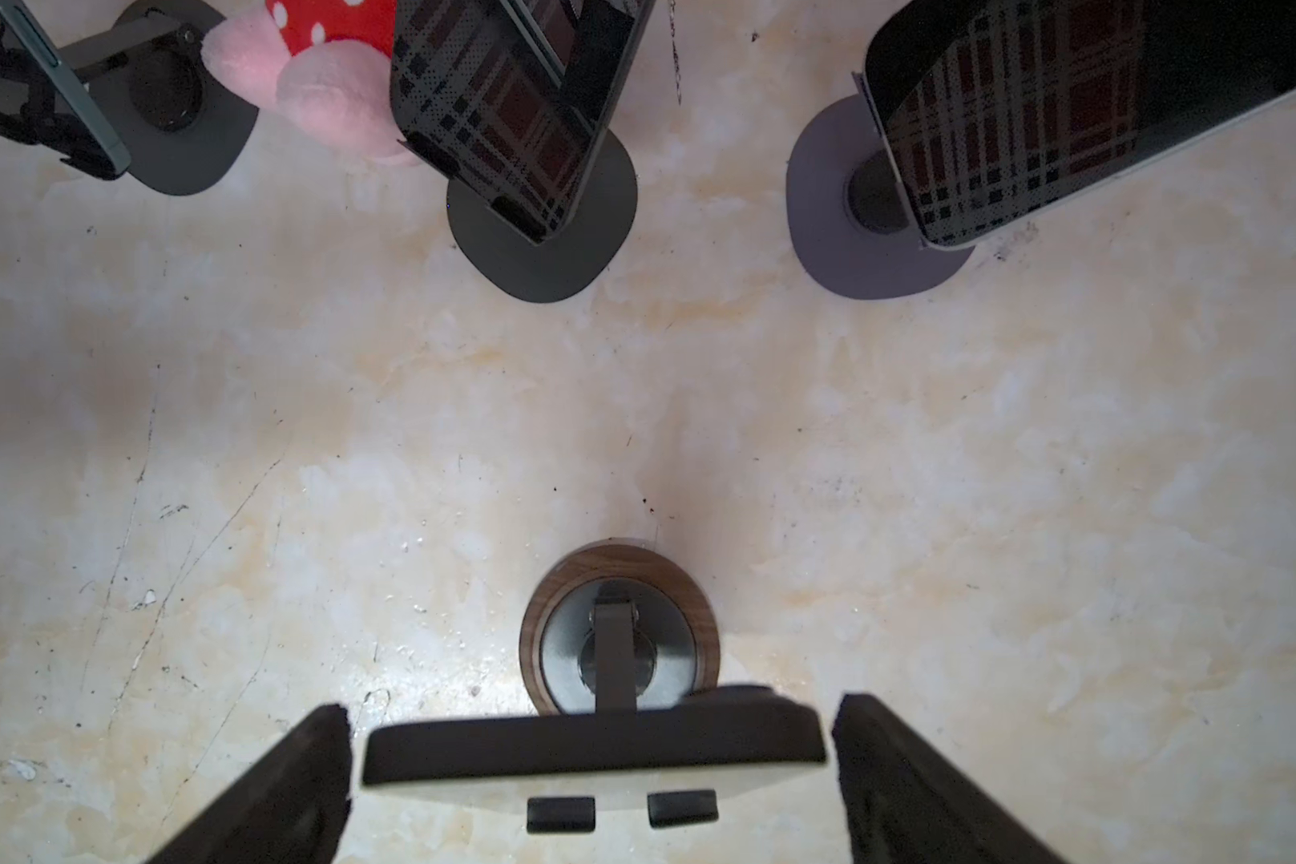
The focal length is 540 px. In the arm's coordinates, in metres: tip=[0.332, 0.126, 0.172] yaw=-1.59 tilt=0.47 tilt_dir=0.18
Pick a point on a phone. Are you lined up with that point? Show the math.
Phone: pixel (593, 755)
Going straight down, the gripper lands at: (587, 744)
Error right in the image ≈ 0.003 m
Error up in the image ≈ 0.010 m (measured parallel to the ground, though from here the point appears below the landing spot)
Image right, in the arm's axes = (cos(yaw), sin(yaw)) = (cos(-1.59), sin(-1.59)) = (-0.019, -1.000)
Image up, in the arm's axes = (-sin(yaw), cos(yaw)) = (1.000, -0.019)
Move = error right · image right + error up · image up = 0.003 · (-0.019, -1.000) + 0.010 · (1.000, -0.019) = (0.010, -0.003) m
Target = tip + move = (0.332, 0.126) + (0.010, -0.003) = (0.342, 0.123) m
Length of the move = √(0.010² + (-0.003)²) = 0.010 m
Lined up (within 0.02 m)? 0.010 < 0.02, so yes
